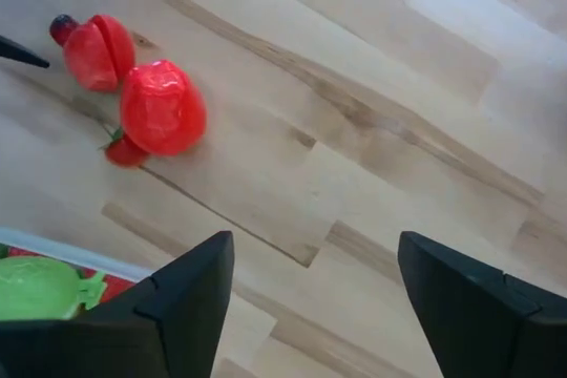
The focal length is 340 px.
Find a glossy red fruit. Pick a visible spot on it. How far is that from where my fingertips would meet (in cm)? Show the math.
Where the fingertips would meet: pixel (326, 246), depth ≈ 10.9 cm
Glossy red fruit: pixel (98, 43), depth ≈ 22.4 cm
Ahead = object depth − fingertip depth = 22.4 − 10.9 = 11.5 cm
Right of the fingertips ≈ -14.0 cm
Down from the fingertips ≈ -11.4 cm
Total distance = √(ahead² + right² + down²) = √(11.5² + (-14.0)² + (-11.4)²) = 21.4 cm
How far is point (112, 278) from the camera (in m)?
0.224
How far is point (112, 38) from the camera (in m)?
0.224
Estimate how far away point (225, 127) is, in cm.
26.2
